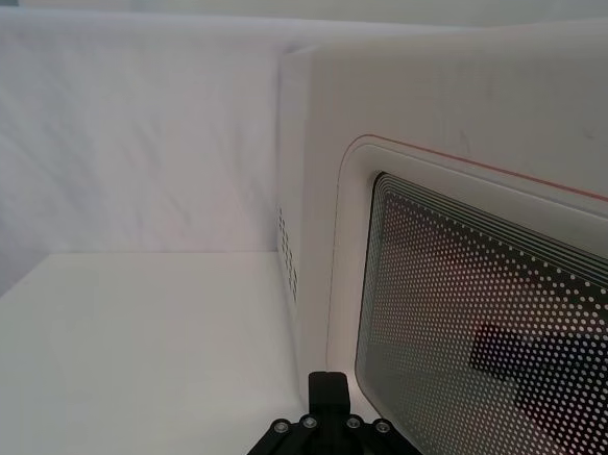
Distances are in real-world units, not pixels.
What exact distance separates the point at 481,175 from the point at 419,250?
0.169ft

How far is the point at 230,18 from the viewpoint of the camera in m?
0.462

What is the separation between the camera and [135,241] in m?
0.537

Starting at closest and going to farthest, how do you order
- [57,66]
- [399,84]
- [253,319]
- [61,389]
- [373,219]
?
[399,84] < [373,219] < [61,389] < [253,319] < [57,66]

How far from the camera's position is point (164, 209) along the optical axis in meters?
0.527

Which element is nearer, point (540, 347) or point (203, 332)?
point (540, 347)

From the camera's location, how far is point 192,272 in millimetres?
495

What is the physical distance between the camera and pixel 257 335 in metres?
0.378

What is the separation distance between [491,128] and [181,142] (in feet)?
1.435

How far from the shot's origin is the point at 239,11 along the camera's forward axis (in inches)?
21.29

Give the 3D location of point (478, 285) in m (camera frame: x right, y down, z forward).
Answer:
(0.059, 0.020, 0.139)

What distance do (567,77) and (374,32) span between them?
439 mm

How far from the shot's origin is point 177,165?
508mm

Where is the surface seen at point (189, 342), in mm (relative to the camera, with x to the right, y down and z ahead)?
(-102, 102, 364)

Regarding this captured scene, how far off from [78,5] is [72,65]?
0.504ft

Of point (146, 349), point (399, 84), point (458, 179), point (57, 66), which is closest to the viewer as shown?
point (458, 179)

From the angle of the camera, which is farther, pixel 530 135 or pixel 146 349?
pixel 146 349

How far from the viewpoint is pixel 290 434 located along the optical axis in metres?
0.140

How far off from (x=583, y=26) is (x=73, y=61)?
1.624 feet

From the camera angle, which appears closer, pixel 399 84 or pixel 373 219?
pixel 399 84

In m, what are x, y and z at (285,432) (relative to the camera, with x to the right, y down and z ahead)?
(-0.006, 0.071, 0.140)

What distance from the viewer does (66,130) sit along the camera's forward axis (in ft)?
1.559

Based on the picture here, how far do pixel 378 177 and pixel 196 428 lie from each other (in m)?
0.207
